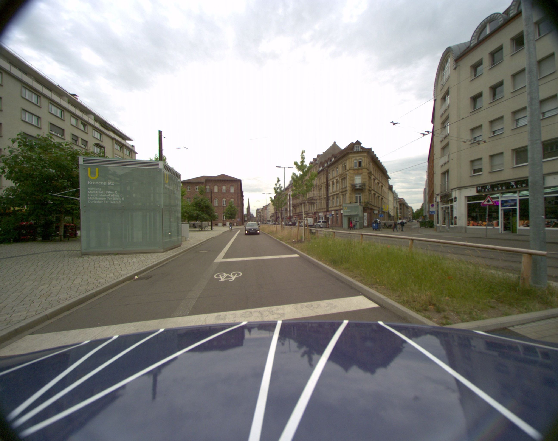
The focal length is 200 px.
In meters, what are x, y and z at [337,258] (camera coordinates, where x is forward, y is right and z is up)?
(6.55, 1.92, -1.19)

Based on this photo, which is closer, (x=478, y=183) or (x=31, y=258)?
(x=31, y=258)

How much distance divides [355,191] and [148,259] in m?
38.4

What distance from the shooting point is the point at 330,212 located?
4939 cm

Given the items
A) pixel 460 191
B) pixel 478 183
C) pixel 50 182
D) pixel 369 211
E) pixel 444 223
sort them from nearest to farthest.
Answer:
pixel 50 182
pixel 478 183
pixel 460 191
pixel 444 223
pixel 369 211

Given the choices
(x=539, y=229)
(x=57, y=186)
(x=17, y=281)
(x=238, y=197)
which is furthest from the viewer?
(x=238, y=197)

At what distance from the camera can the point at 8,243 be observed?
13.1 meters

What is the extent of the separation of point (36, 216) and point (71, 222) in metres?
4.97

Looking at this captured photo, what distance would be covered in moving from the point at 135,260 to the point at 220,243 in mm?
6886

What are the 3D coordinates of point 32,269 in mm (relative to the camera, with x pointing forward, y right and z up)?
(7183, -9090, -1698)

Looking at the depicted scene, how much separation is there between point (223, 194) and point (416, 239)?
63867mm

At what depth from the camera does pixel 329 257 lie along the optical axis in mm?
6842

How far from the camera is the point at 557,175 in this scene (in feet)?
43.5

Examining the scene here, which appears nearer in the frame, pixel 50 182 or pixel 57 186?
pixel 57 186

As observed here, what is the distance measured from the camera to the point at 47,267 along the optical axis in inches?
294

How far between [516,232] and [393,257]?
741 inches

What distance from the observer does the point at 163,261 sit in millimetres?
8155

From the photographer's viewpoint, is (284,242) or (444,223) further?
(444,223)

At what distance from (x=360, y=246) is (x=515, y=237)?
15752 millimetres

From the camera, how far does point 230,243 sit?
49.1 feet

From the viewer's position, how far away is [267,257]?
29.6 feet

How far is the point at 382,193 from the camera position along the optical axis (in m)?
55.7

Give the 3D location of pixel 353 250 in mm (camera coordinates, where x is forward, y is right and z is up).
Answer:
(7658, 2861, -1104)
